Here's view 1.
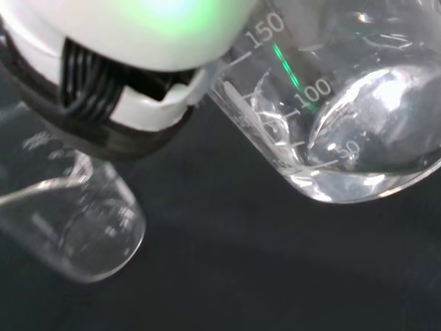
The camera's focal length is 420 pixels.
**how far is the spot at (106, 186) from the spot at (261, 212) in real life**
0.12 metres

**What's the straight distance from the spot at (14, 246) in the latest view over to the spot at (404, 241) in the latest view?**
0.26 metres

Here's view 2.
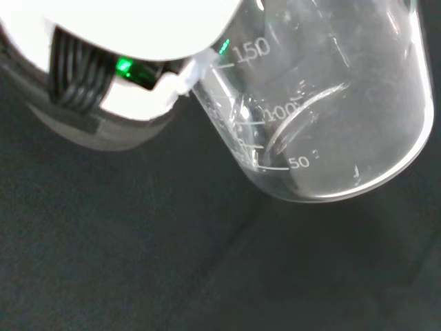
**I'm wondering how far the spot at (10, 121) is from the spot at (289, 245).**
0.22 metres

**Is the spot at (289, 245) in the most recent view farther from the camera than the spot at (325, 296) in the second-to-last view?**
yes

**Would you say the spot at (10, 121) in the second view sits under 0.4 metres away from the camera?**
yes

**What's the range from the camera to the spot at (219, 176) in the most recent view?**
0.29 metres

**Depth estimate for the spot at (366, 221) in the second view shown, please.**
0.38 metres

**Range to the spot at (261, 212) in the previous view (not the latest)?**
0.28 metres

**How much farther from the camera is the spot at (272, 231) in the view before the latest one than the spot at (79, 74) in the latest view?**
0.14 metres

